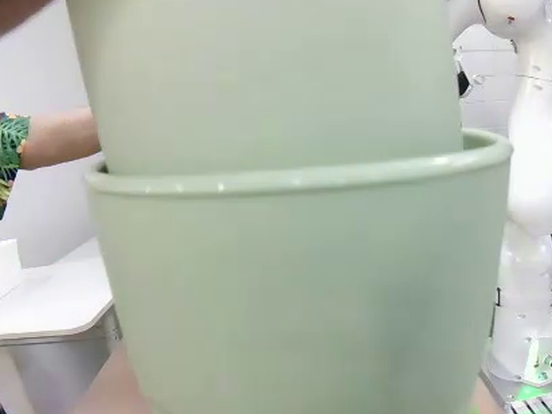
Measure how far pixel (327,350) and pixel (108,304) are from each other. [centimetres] 119.7
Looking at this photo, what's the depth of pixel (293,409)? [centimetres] 6.9
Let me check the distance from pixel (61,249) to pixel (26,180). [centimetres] 41.6
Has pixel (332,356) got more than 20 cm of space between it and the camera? no
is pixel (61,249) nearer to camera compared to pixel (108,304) no
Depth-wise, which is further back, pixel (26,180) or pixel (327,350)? pixel (26,180)
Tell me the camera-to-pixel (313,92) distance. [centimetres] 6.1
